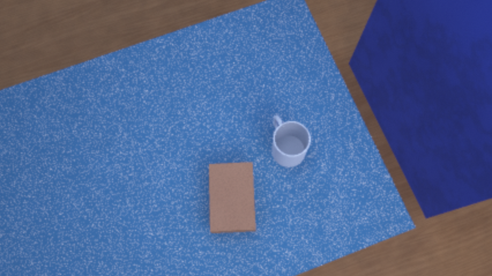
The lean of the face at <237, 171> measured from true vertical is 90°.
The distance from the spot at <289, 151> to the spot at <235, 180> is 0.159 m.
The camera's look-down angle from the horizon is 72°.
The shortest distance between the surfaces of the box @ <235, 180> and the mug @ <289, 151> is 0.056 m.
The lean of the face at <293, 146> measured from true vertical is 89°.
